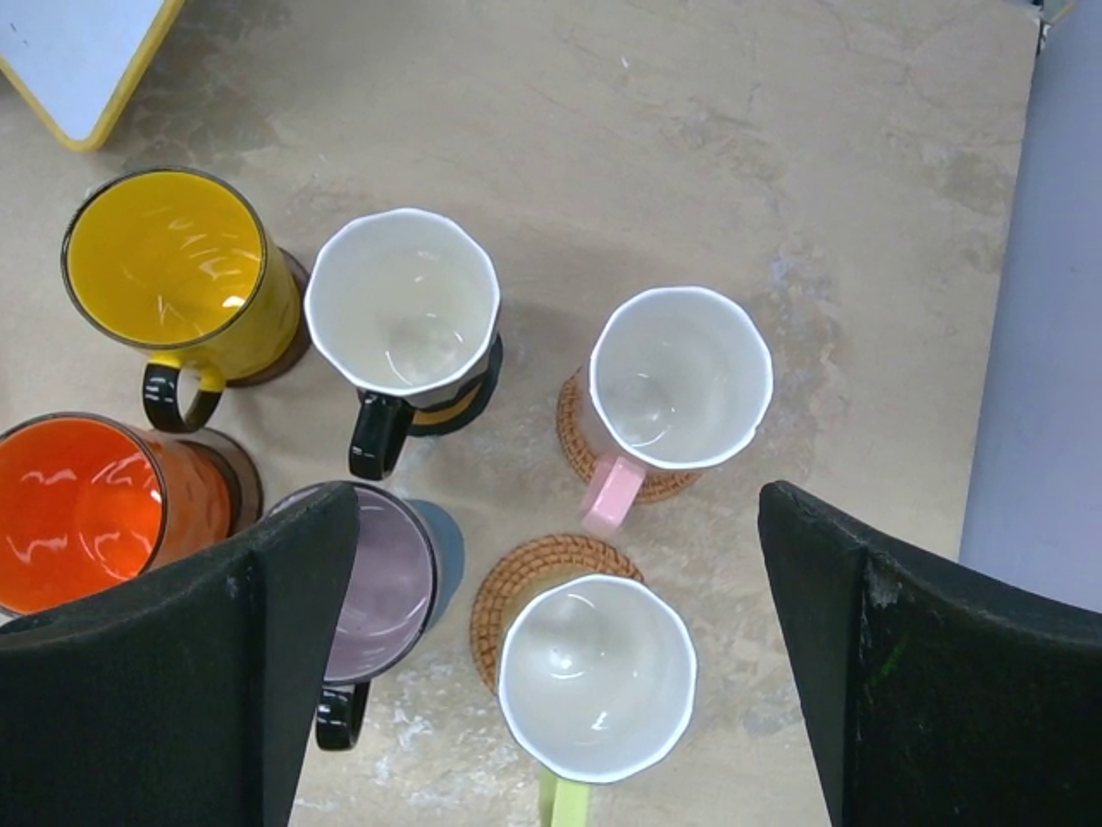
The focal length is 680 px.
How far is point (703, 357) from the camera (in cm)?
34.7
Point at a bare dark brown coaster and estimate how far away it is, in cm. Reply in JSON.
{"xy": [297, 354], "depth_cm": 39.4}
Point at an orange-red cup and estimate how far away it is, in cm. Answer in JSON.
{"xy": [109, 500], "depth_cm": 35.2}
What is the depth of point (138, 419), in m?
0.38
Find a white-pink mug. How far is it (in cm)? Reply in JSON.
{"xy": [679, 378], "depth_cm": 37.7}
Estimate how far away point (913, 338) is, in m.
0.44
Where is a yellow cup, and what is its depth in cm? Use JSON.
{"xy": [174, 267], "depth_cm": 37.4}
